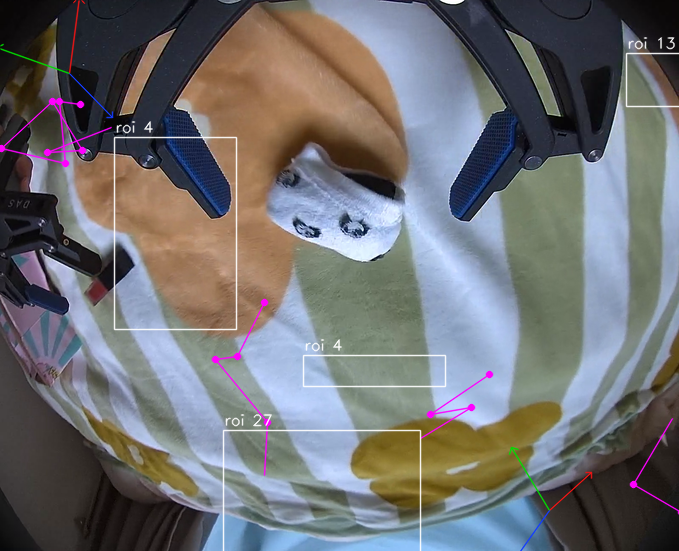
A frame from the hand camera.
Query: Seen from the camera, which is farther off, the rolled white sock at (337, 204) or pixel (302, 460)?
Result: Between the rolled white sock at (337, 204) and pixel (302, 460), the one lying at greater depth is pixel (302, 460).
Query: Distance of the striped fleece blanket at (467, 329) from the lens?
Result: The striped fleece blanket at (467, 329) lies at roughly 15.6 centimetres from the camera.
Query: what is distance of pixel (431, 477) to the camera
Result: The z-distance from the camera to pixel (431, 477) is 25.9 centimetres.
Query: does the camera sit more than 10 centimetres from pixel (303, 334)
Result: yes
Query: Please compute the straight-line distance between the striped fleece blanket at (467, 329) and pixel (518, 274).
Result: The vector from the striped fleece blanket at (467, 329) to pixel (518, 274) has a length of 5.1 centimetres.
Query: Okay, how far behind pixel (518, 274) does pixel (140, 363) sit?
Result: Depth-wise, pixel (140, 363) exceeds pixel (518, 274) by 8.3 centimetres.
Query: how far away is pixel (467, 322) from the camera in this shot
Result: The distance from the camera to pixel (467, 322) comes out to 15.5 centimetres.
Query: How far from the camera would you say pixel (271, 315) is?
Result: Pixel (271, 315) is at a depth of 17.5 centimetres.
